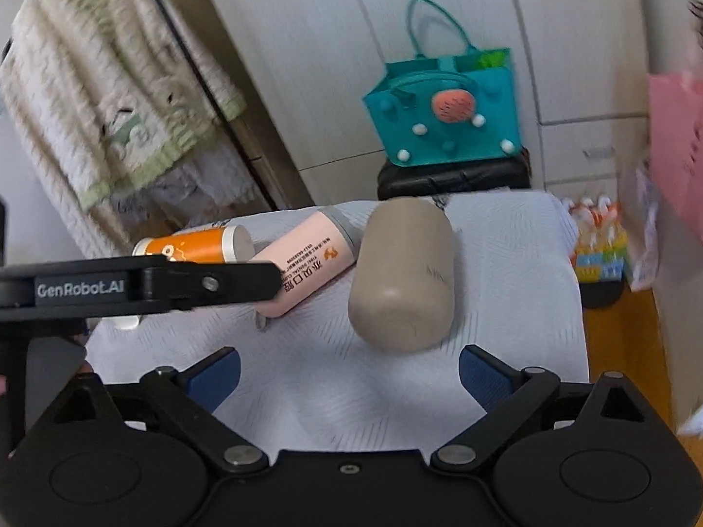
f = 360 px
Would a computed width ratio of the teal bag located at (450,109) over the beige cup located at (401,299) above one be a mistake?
no
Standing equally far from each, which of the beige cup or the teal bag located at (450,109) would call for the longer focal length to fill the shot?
the beige cup
